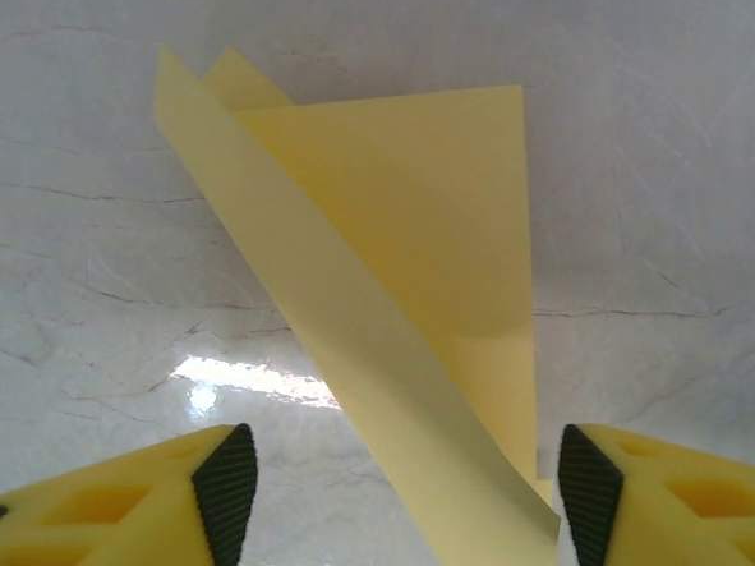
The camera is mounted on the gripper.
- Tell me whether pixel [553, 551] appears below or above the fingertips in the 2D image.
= below
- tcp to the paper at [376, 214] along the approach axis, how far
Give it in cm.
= 3.7
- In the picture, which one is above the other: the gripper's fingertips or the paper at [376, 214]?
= the paper at [376, 214]
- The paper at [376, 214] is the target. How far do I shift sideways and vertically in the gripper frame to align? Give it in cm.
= 0.6 left and 3.3 up
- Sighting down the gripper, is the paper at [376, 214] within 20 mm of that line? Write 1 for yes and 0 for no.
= 0
